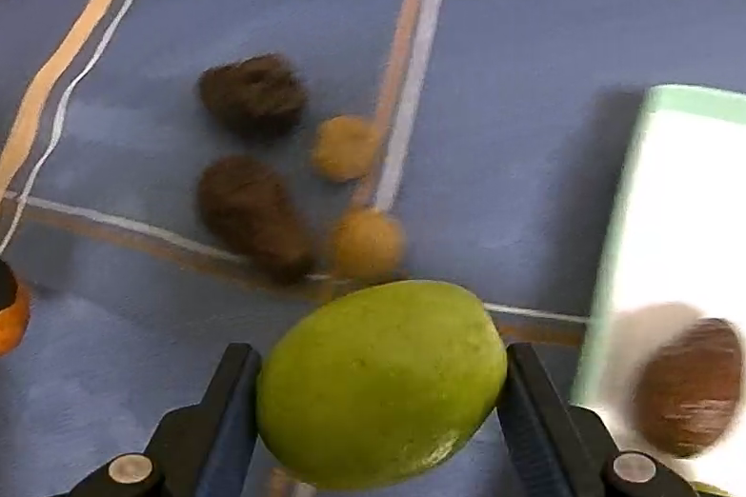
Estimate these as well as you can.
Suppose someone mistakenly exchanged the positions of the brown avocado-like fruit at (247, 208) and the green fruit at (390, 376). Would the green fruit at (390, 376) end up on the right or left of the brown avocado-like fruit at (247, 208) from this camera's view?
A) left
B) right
A
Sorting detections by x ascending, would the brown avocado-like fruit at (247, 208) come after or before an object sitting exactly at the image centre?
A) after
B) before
B
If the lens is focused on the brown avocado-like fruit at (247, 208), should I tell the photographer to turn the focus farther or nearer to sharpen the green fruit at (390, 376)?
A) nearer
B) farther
A
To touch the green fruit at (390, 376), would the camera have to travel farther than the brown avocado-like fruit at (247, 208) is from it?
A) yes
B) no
B
